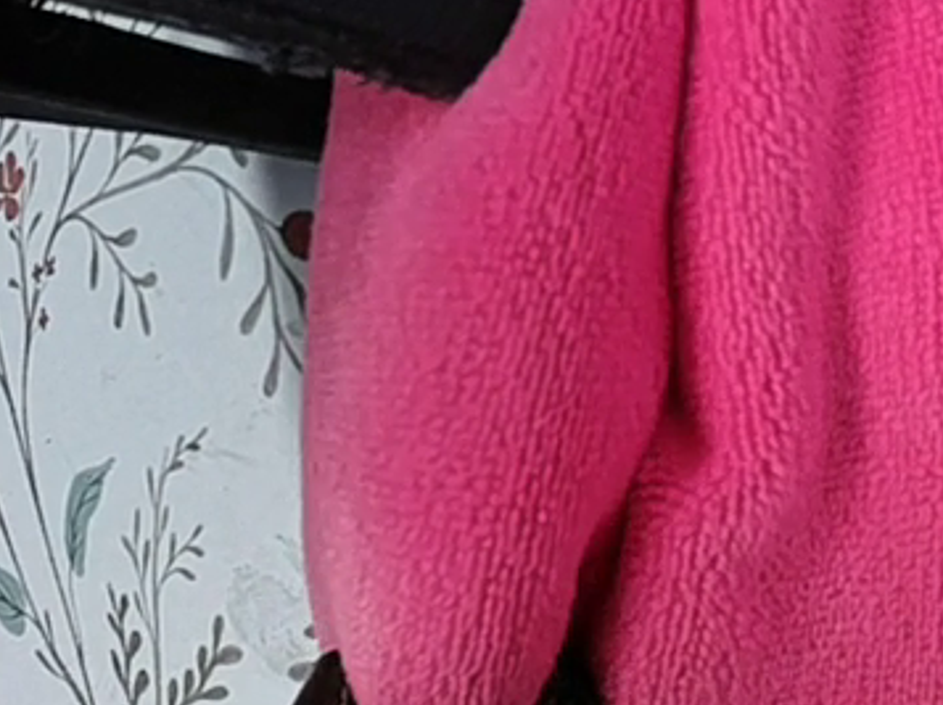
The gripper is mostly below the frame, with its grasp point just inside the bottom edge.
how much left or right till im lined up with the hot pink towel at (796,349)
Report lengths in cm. right by 3.3 centimetres
